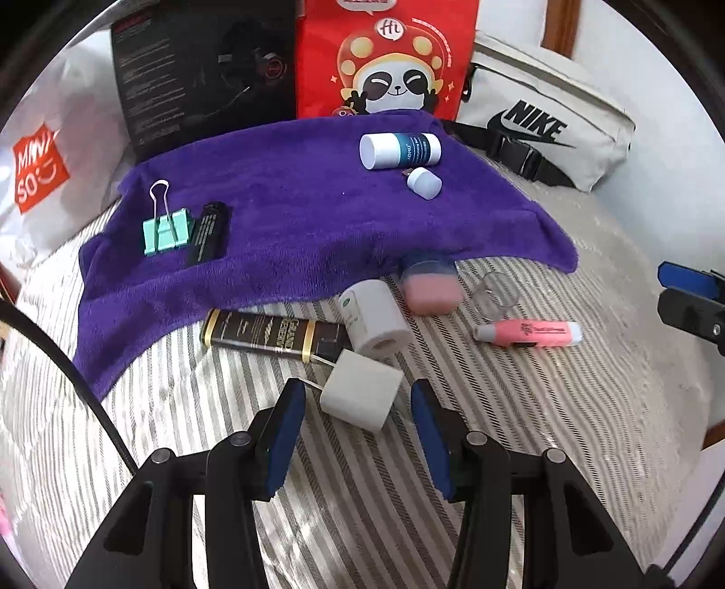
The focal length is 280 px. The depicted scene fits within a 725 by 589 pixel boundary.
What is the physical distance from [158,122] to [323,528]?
38.8 centimetres

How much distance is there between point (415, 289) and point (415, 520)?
118 mm

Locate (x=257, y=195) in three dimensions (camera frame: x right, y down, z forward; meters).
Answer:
(-0.084, -0.100, 0.207)

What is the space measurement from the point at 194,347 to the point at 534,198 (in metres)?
0.36

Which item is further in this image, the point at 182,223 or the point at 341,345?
the point at 182,223

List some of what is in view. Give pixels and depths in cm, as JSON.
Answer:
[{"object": "brown-gold tin", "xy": [272, 335], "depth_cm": 13.5}, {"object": "pink-blue tub", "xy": [431, 286], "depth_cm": 14.9}, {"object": "mint binder clip", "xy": [166, 231], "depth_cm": 16.6}, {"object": "small white cap", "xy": [425, 182], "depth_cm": 20.5}, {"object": "white roll", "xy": [374, 317], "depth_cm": 12.6}, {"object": "white-and-blue bottle", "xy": [401, 150], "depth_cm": 22.0}]

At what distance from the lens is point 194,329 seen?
0.473 feet

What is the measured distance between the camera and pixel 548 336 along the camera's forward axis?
143 millimetres

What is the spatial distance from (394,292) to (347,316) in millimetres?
43

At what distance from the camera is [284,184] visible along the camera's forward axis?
21.8cm

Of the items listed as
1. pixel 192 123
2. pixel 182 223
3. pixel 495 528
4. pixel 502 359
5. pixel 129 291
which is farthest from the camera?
pixel 192 123

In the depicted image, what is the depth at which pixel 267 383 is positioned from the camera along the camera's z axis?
131 mm

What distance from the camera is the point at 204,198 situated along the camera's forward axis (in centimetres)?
20.6

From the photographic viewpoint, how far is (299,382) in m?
0.11

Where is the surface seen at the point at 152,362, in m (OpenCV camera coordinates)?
(-0.121, 0.028, 0.130)

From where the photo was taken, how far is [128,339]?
0.396ft

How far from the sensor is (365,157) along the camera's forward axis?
23.3 cm

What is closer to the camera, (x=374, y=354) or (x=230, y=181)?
(x=374, y=354)
